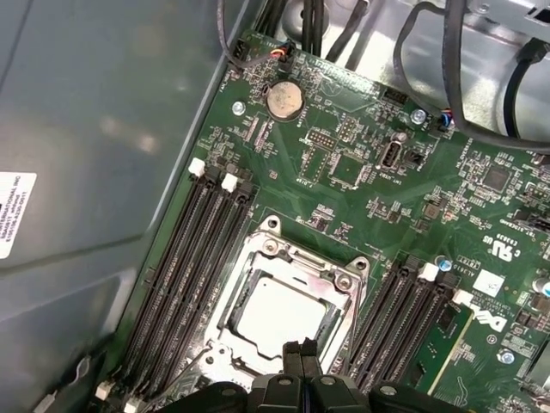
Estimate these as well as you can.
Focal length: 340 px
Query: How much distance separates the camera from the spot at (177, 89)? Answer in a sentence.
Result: That's 164mm.
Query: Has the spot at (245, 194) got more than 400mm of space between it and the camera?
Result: nope
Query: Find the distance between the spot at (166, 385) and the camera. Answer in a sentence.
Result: The camera is 213mm from the spot at (166, 385).
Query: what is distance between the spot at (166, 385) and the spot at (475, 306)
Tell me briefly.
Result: Straight line: 191mm.
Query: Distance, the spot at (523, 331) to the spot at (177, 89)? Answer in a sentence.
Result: My estimate is 223mm.
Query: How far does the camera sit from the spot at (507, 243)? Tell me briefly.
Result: About 183mm from the camera.
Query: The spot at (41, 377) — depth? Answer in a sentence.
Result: The camera is 167mm from the spot at (41, 377).
